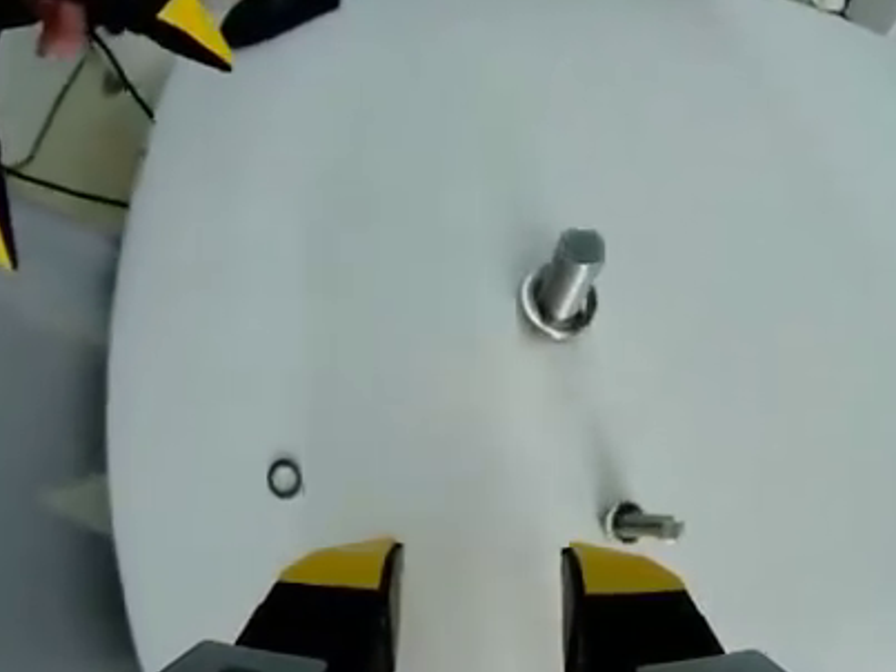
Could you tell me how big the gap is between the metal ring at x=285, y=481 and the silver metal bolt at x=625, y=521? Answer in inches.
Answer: about 5 in
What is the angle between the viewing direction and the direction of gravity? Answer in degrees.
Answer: about 20 deg
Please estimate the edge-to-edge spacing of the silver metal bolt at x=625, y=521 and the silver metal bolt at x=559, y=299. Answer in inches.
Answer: about 3 in
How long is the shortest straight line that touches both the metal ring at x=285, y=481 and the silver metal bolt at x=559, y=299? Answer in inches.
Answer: about 5 in
